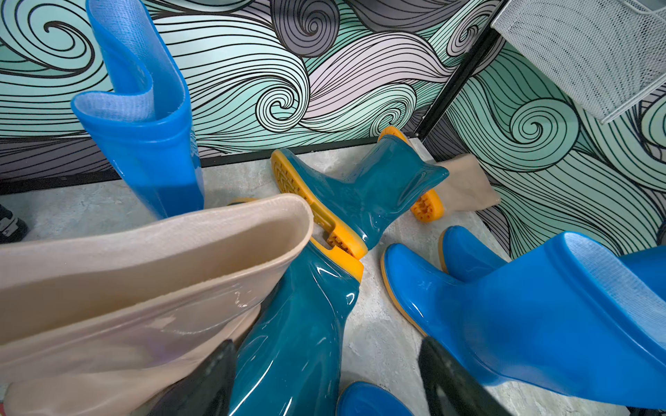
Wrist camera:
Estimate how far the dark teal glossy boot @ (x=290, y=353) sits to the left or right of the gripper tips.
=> left: 4.5 centimetres
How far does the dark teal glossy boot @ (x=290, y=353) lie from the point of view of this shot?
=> 27.6 centimetres
